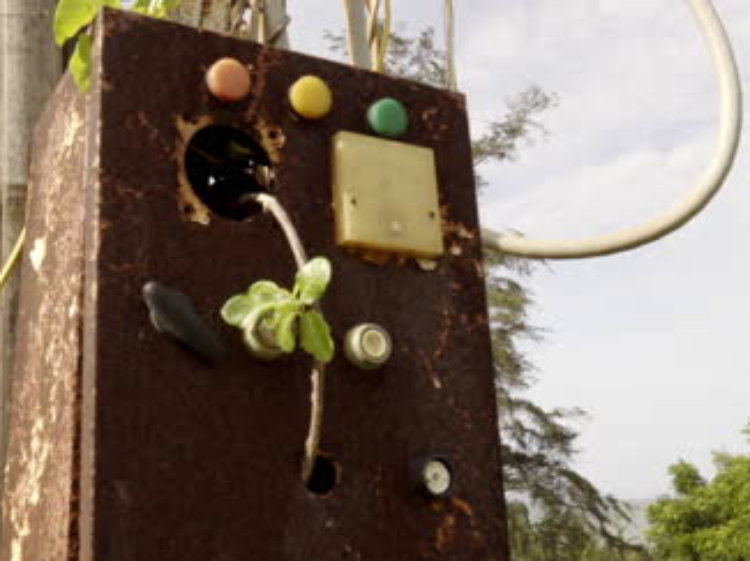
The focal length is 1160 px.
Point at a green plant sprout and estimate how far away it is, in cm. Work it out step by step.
Pixel: (285, 315)
Opposite edges: (229, 324), (317, 308)
Size in pixels = √((317 − 229)² + (324 − 308)²) = 89 px
Actual size ≈ 6.1 cm
Distance = focal length × actual size ÷ size in pixels = 1160 × 6.1 ÷ 89 = 79.5 cm
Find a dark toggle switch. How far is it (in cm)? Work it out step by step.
Pixel: (181, 319)
Opposite edges: (144, 287), (220, 358)
Size in pixels = √((220 − 144)² + (358 − 287)²) = 104 px
Actual size ≈ 7.1 cm
Distance = focal length × actual size ÷ size in pixels = 1160 × 7.1 ÷ 104 = 79.2 cm
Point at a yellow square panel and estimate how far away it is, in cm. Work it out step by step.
Pixel: (386, 197)
Opposite edges: (340, 132), (430, 257)
Size in pixels = √((430 − 340)² + (257 − 132)²) = 154 px
Actual size ≈ 11.8 cm
Distance = focal length × actual size ÷ size in pixels = 1160 × 11.8 ÷ 154 = 88.9 cm
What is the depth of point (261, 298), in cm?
79.7
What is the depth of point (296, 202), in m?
0.87
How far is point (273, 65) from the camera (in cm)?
89.8
